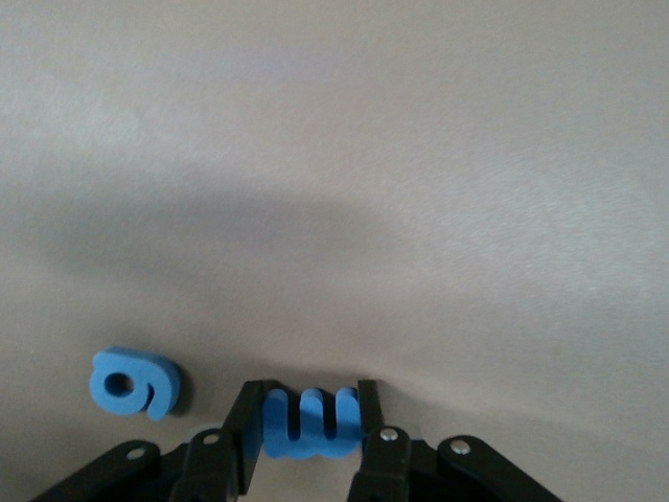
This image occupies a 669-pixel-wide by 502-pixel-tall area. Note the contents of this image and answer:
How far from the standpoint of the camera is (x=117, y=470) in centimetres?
10.1

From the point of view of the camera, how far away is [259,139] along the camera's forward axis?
0.15 m

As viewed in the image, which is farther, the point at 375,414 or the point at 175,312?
the point at 175,312

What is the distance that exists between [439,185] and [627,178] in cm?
6.9

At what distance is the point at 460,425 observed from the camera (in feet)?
0.51

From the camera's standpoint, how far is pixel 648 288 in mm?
150

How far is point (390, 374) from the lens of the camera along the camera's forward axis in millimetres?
156

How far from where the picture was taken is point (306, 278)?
0.15 metres

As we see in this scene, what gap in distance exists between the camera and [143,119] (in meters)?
0.15

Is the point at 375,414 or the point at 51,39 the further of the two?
the point at 51,39

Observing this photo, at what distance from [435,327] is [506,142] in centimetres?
7.4

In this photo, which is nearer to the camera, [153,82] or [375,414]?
[375,414]

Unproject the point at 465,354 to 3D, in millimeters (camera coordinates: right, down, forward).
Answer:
(49, 39, 154)

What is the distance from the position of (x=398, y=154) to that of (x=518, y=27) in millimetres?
63

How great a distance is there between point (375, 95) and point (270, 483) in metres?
0.16

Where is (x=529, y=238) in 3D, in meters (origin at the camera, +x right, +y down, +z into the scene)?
(0.072, -0.005, 0.151)

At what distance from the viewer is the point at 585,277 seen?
150mm

